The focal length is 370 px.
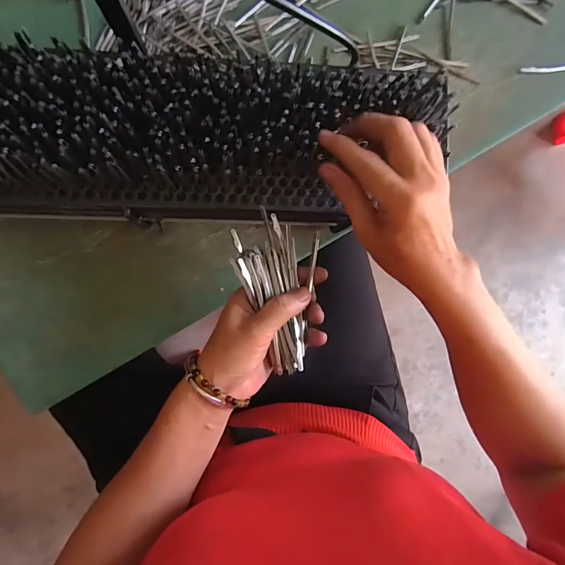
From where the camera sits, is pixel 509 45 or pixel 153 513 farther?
pixel 509 45

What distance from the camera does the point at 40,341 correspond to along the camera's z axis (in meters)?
0.425

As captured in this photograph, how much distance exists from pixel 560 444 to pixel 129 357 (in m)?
0.421

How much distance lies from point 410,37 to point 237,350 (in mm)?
424

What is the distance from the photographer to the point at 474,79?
1.507 feet

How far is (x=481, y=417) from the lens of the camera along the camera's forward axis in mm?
335

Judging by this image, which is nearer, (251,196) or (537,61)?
(251,196)

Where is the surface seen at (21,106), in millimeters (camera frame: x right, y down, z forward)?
(-209, -141, 296)

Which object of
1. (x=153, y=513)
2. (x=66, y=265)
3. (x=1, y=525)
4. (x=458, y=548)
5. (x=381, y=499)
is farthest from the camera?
(x=1, y=525)

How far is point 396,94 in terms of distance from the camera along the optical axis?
319mm

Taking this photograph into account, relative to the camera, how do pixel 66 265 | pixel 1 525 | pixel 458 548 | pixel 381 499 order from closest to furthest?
pixel 458 548 < pixel 381 499 < pixel 66 265 < pixel 1 525

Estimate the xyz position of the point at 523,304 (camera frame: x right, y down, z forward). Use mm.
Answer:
(727, 67, 1117)

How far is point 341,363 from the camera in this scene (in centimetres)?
46.6

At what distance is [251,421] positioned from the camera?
1.331ft

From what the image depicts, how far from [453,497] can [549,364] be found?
44.38 inches

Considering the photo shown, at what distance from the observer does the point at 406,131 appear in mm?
249

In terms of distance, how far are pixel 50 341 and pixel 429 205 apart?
0.424 meters

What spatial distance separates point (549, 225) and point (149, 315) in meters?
1.240

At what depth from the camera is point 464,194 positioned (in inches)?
40.64

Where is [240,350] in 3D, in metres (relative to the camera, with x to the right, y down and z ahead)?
(-0.034, 0.054, 0.293)

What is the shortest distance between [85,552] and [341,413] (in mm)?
268

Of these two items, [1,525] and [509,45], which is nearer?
[509,45]

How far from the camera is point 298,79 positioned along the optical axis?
314mm
